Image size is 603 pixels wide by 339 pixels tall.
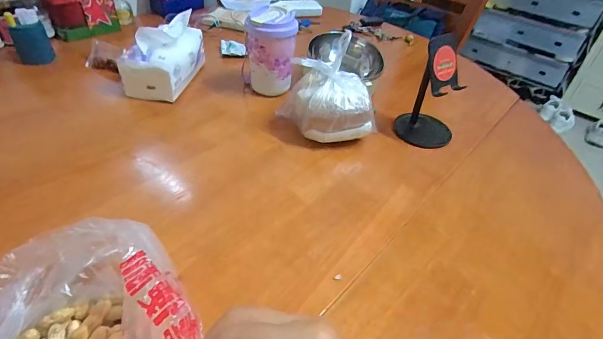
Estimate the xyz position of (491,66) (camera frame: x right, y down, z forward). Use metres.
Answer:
(1.329, -0.717, 2.488)

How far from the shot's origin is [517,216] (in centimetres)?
47.9

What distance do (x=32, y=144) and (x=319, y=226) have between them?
43.4cm

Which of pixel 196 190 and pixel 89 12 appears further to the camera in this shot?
pixel 89 12

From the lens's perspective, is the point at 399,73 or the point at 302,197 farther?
the point at 399,73

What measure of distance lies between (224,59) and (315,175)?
0.45 m

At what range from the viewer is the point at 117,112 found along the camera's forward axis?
23.55 inches

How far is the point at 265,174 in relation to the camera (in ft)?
1.64

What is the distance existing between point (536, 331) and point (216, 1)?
112.5 centimetres

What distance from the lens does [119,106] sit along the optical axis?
0.61 metres

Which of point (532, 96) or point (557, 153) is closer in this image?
point (557, 153)

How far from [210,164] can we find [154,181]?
0.08 m

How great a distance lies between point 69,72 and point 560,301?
90.0 centimetres

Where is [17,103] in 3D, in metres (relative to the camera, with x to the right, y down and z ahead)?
(-0.510, -0.119, 0.641)

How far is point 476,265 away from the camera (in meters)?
0.41

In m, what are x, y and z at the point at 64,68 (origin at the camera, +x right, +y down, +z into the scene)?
(-0.496, -0.211, 0.746)

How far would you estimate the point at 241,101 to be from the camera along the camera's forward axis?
67.3 centimetres

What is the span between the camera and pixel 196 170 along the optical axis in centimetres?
49.9

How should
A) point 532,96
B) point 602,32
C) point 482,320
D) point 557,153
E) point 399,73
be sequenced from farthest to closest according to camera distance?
1. point 532,96
2. point 602,32
3. point 399,73
4. point 557,153
5. point 482,320

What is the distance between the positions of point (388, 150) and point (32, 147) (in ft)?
1.74

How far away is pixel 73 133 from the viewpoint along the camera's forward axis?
0.54 metres

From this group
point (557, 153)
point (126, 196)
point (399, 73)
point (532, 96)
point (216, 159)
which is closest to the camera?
point (126, 196)

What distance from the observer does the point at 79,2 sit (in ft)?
2.62
